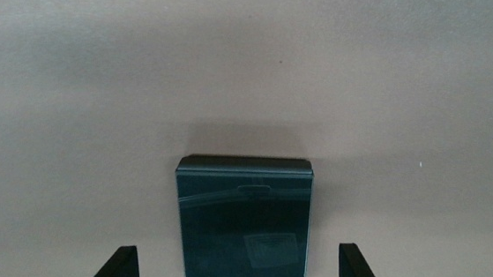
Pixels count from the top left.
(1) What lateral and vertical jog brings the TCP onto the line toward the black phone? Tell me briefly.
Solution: 0.2 centimeters right and 0.6 centimeters up.
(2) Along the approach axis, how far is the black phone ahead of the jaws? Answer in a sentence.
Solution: I'd say 1.7 centimeters.
